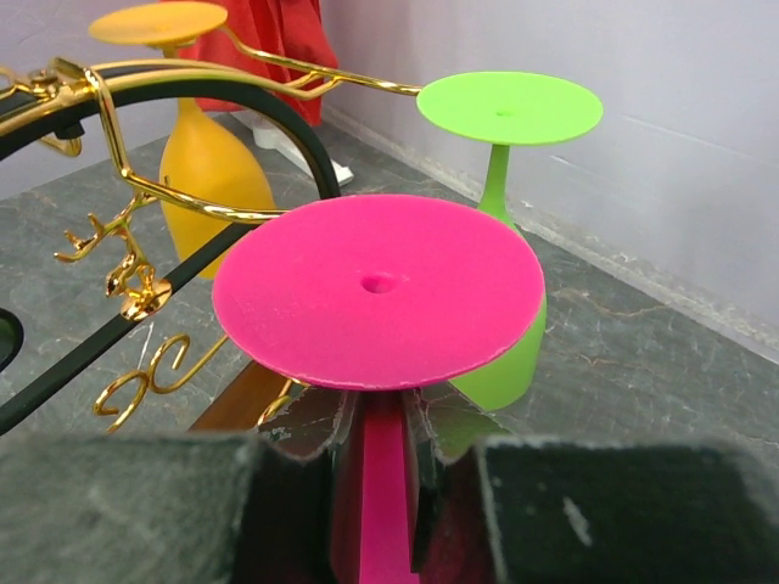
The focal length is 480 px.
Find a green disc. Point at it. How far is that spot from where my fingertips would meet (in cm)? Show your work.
Where the fingertips would meet: at (383, 347), depth ≈ 14.9 cm
Green disc: at (509, 108), depth ≈ 20.3 cm
Forward = object depth − fingertip depth = 20.3 − 14.9 = 5.4 cm
Right of the fingertips ≈ 5.3 cm
Down from the fingertips ≈ -9.6 cm
Total distance = √(forward² + right² + down²) = √(5.4² + 5.3² + (-9.6)²) = 12.2 cm
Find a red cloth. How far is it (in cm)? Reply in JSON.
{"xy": [282, 27], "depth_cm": 46.7}
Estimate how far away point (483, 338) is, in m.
0.10
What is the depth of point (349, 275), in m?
0.11
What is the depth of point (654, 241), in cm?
43.7
